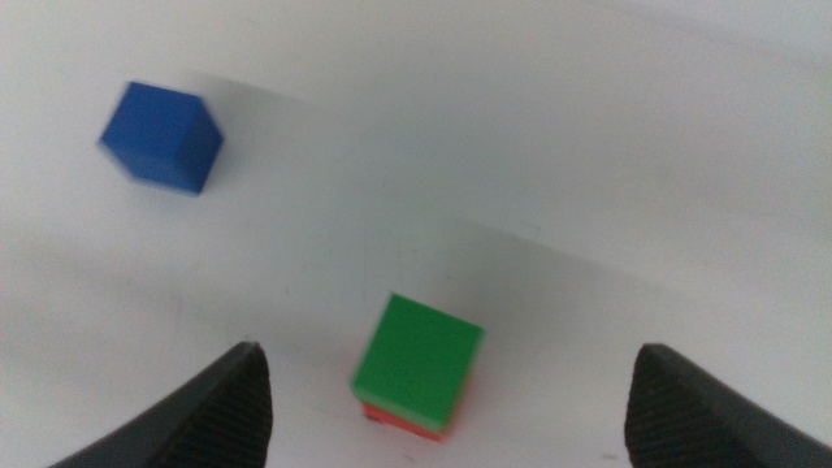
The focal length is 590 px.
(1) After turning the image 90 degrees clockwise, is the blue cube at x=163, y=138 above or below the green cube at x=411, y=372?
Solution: above
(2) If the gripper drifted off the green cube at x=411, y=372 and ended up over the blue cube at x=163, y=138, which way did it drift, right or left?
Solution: left
